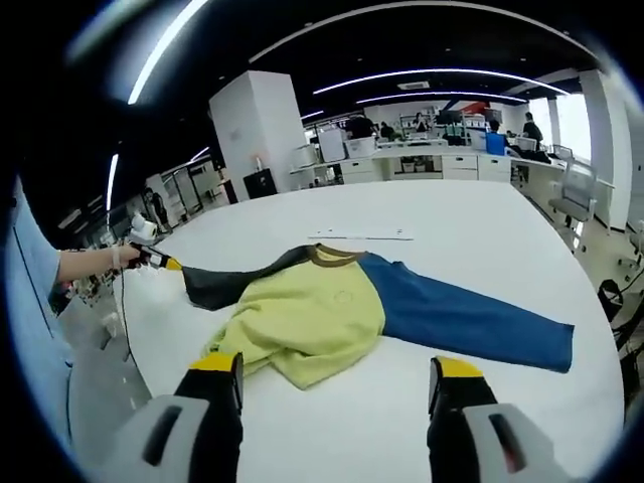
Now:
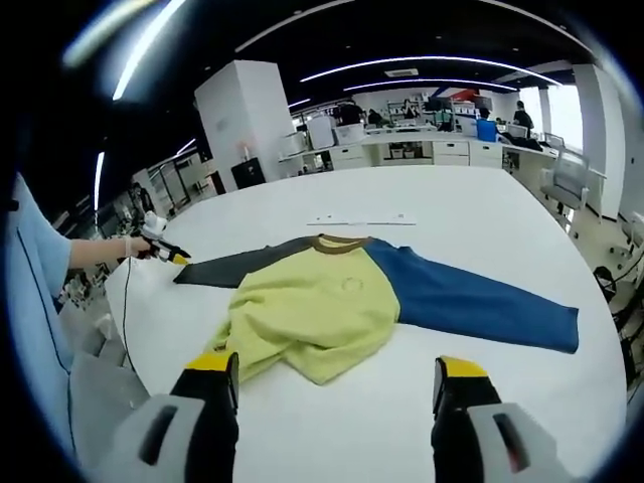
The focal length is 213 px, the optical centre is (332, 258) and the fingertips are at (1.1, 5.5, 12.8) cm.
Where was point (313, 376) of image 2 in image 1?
[296, 381]
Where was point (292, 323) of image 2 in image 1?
[283, 331]
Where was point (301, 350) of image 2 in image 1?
[288, 356]
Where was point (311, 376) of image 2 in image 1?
[295, 381]
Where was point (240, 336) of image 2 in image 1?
[233, 340]
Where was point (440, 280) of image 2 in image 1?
[428, 295]
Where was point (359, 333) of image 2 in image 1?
[343, 343]
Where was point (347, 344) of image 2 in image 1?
[331, 353]
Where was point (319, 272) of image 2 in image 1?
[314, 284]
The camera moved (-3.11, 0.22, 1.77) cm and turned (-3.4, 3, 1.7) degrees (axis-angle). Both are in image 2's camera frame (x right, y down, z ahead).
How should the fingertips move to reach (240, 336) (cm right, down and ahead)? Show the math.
Same point in image 1: (233, 340)
Lens distortion: too large to triangulate
Estimated depth ≈ 23.8 cm
Right of the camera ≈ -11.6 cm
Down from the camera ≈ 9.9 cm
From the fingertips = (right, down, depth) - fingertips = (-11.6, 9.9, 23.8) - (1.1, 5.5, 12.8) = (-12.7, 4.4, 11.0) cm
Between the fingers? no
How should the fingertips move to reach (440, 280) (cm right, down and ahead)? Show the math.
Same point in image 1: (428, 295)
Lens distortion: too large to triangulate
Estimated depth ≈ 30.6 cm
Right of the camera ≈ 17.0 cm
Down from the camera ≈ 3.5 cm
From the fingertips = (right, down, depth) - fingertips = (17.0, 3.5, 30.6) - (1.1, 5.5, 12.8) = (15.9, -2.0, 17.8) cm
Between the fingers? no
